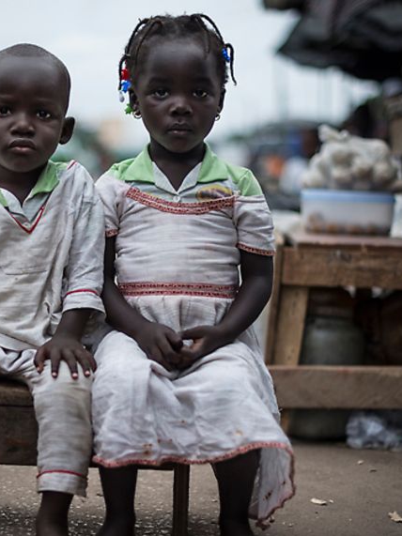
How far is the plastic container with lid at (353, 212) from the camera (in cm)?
352.5
